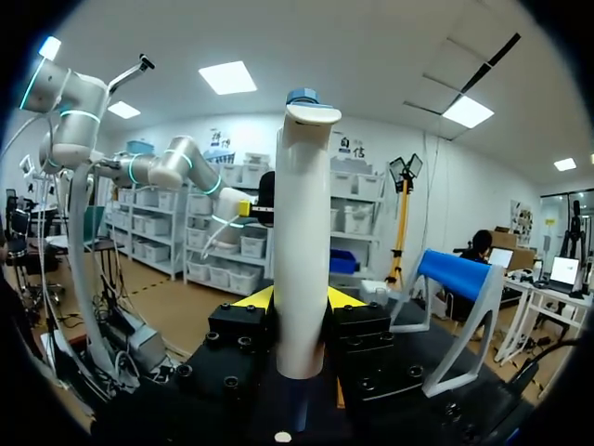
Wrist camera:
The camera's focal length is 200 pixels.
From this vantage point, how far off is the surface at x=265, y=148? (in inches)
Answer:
Roughly 105.3 in
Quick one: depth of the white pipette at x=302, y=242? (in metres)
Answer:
Roughly 0.079 m
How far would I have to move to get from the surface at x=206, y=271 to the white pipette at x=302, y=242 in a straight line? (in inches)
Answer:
Roughly 97.1 in
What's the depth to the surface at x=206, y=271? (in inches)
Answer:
Roughly 84.6 in
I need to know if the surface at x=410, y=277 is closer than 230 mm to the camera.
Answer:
No
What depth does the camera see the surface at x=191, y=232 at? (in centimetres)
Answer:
Roughly 217.5 cm
